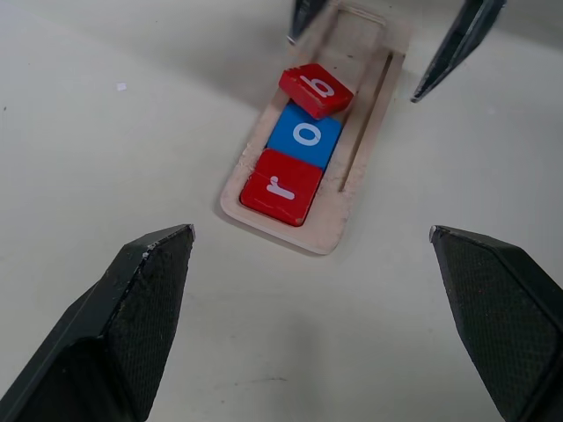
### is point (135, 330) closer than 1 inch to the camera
No.

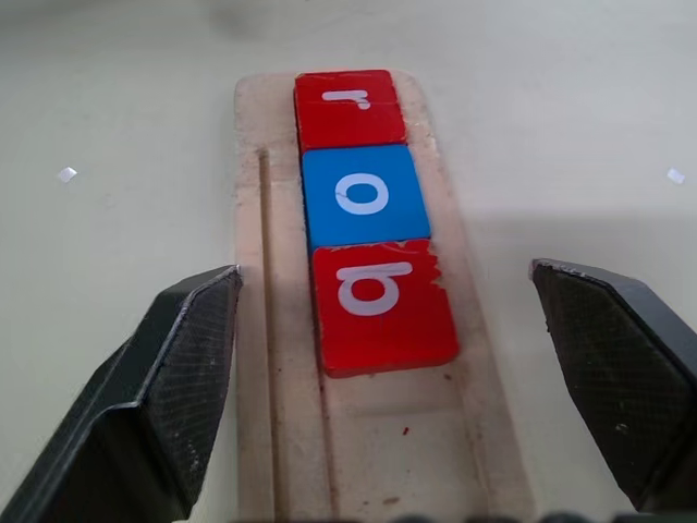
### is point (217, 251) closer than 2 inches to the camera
No.

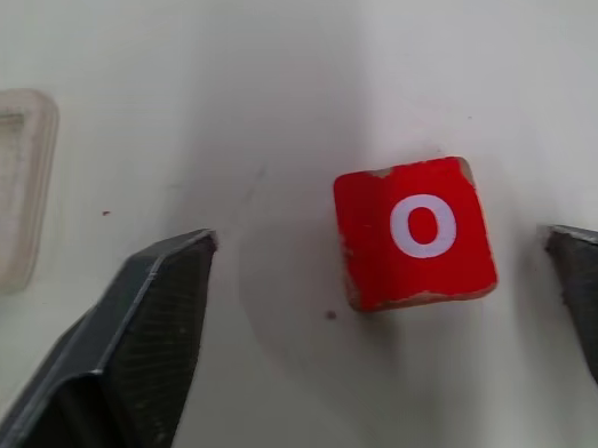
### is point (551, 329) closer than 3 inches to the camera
No.

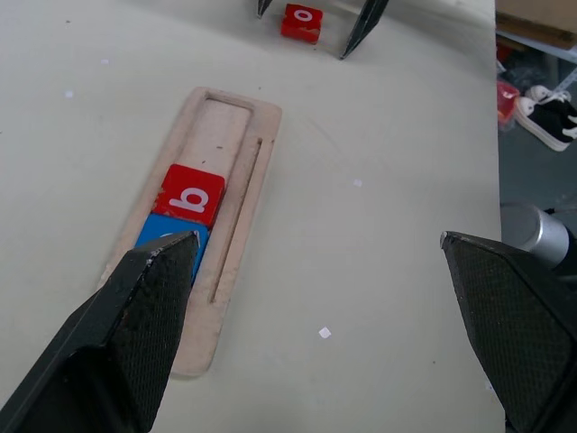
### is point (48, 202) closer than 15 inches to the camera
Yes.

